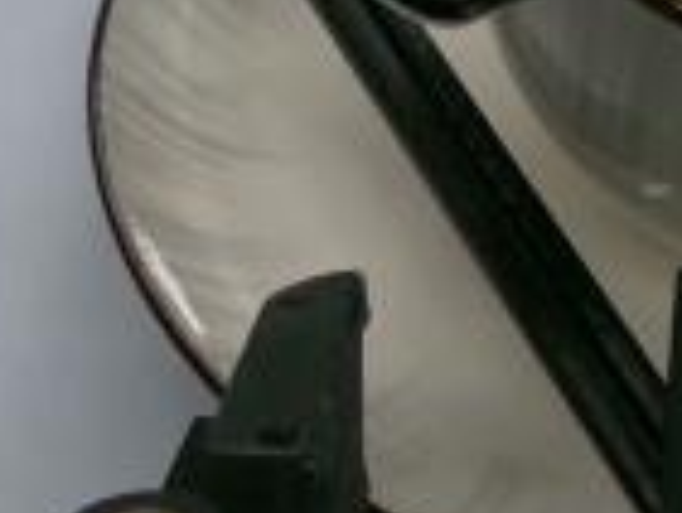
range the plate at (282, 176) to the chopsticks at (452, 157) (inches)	1.9
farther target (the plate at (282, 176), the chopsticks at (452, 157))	plate
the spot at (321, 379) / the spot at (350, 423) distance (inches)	0.3
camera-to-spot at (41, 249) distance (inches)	6.9
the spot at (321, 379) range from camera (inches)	3.2
